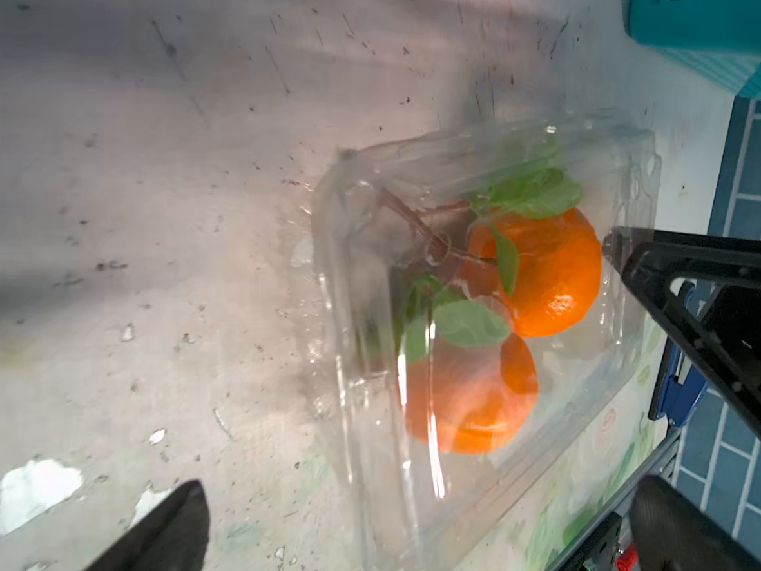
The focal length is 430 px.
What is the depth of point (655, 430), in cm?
56.2
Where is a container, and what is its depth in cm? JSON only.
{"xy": [432, 214], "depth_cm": 20.2}
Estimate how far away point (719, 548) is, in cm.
7.0
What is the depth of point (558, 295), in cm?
18.4
